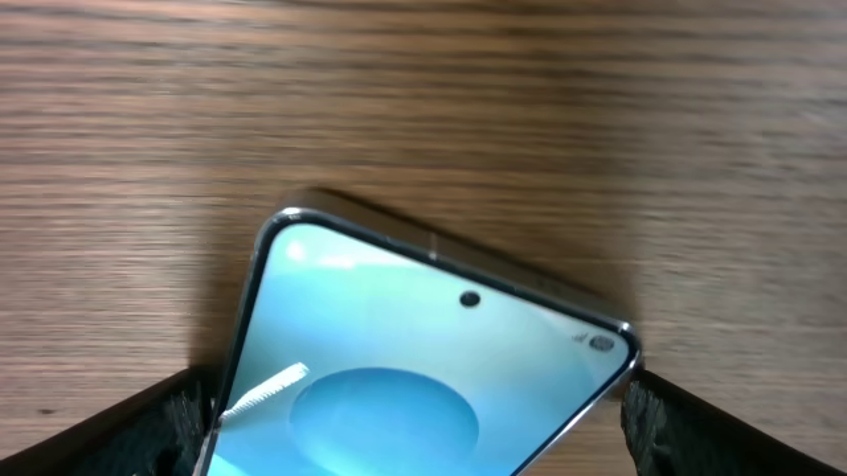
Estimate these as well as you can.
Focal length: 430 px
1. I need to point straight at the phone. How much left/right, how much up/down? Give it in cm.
right 0.1 centimetres, up 1.4 centimetres
